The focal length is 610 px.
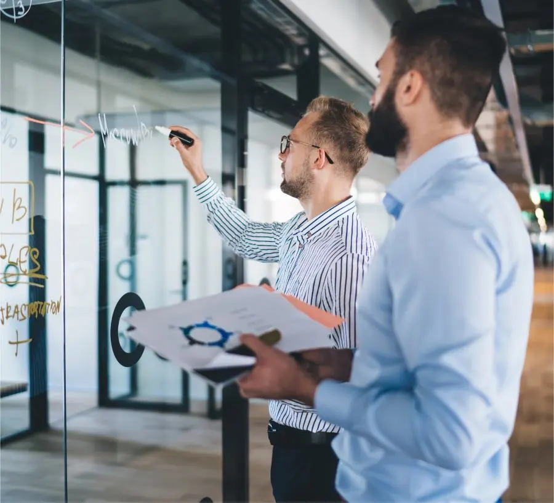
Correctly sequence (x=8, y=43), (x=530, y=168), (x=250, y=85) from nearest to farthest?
1. (x=8, y=43)
2. (x=250, y=85)
3. (x=530, y=168)

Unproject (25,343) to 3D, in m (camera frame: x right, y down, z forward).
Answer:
(-0.89, 0.32, 2.16)

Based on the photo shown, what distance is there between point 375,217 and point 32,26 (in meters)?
2.75

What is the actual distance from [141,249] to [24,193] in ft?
4.01

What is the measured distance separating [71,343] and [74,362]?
1.70 ft

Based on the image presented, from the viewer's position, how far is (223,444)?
3.16 metres

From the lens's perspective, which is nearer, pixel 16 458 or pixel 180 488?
pixel 16 458

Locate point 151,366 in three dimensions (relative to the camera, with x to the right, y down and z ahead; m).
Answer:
(-0.91, 0.83, 4.41)

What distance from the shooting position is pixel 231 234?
7.41 feet

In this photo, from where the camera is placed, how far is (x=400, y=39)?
1050mm

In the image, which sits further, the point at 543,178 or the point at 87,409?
the point at 543,178

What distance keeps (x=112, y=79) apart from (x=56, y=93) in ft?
2.69

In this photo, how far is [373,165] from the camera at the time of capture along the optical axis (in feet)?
14.9

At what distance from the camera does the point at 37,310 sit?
2166mm

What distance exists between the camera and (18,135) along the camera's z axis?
219cm

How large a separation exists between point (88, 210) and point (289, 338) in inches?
64.6

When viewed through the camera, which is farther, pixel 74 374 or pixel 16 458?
pixel 74 374

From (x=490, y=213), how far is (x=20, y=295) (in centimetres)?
173

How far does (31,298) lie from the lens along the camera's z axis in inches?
84.3

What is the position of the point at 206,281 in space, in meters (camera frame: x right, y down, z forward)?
(-0.46, 0.20, 4.02)

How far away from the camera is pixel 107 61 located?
9.94ft

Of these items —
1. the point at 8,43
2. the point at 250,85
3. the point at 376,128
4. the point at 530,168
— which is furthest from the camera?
the point at 530,168

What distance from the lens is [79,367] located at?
3459 mm
